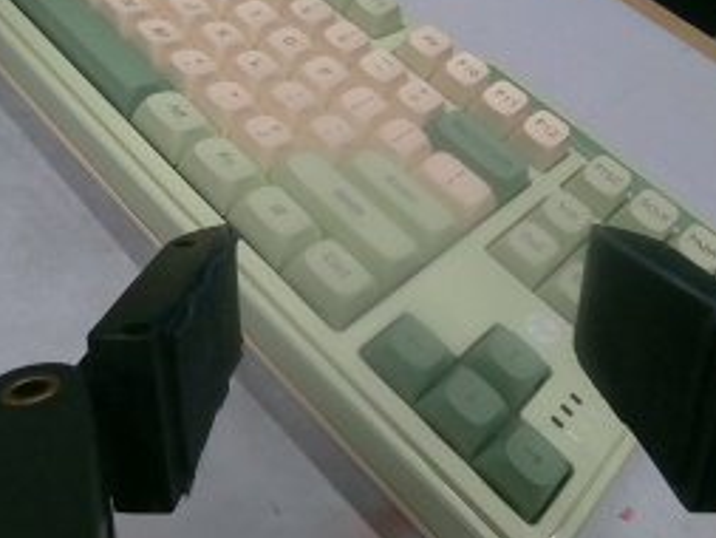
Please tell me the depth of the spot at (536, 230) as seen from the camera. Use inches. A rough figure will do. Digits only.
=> 7
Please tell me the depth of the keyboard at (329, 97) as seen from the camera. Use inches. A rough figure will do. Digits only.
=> 8
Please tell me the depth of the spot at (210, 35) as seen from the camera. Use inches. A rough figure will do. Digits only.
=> 8
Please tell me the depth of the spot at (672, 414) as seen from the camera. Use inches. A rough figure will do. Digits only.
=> 3
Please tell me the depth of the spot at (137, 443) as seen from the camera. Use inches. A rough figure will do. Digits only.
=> 3
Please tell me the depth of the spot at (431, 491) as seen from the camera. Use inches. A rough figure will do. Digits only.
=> 6
